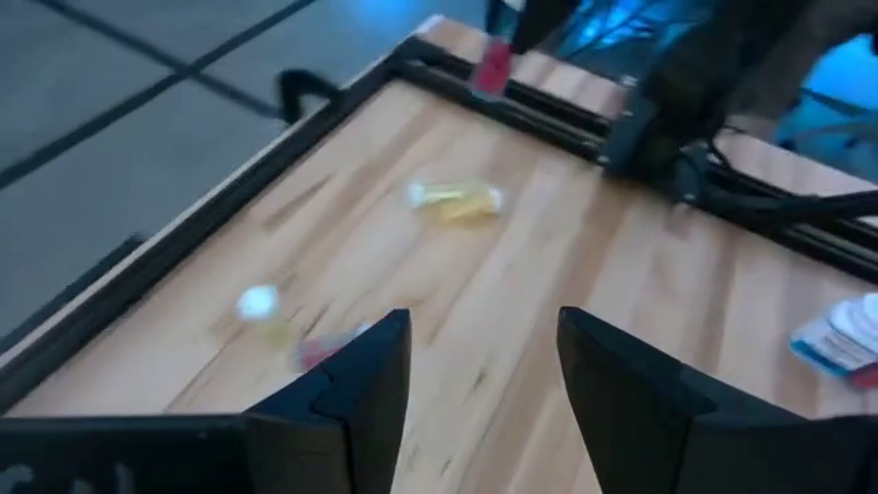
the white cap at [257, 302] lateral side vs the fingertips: Left
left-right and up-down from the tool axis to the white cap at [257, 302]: Left by 155 millimeters, then down by 99 millimeters
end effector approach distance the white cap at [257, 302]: 211 millimeters
